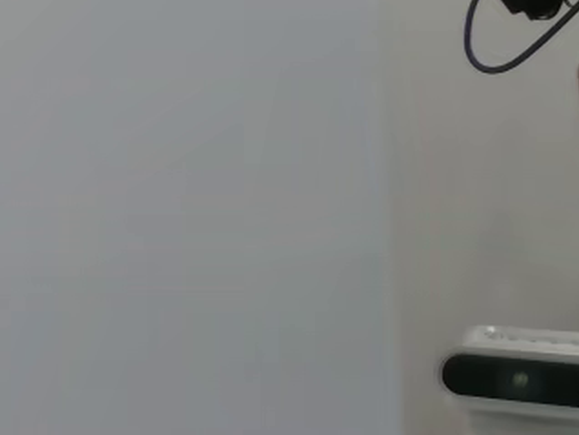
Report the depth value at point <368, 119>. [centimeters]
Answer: I'd say 77.8 centimeters.
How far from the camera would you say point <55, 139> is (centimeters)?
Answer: Depth: 80.2 centimeters.
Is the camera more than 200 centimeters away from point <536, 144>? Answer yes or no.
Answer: No
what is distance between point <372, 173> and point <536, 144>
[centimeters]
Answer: Close to 72.4 centimeters.
